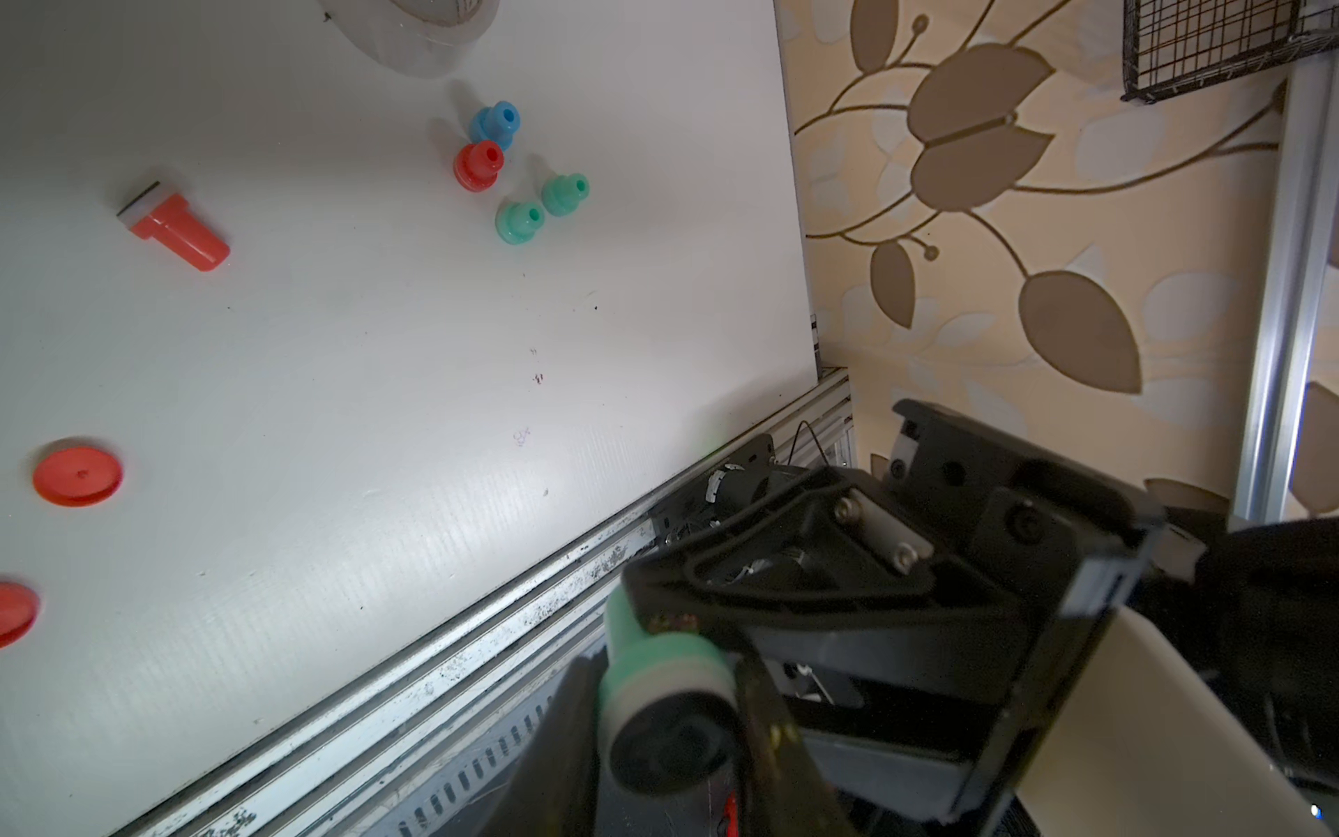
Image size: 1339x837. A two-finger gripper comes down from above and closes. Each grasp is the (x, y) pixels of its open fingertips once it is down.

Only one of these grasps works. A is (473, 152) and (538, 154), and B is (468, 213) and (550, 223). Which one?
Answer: B

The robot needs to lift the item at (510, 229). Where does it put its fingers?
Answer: [[513, 182], [515, 268]]

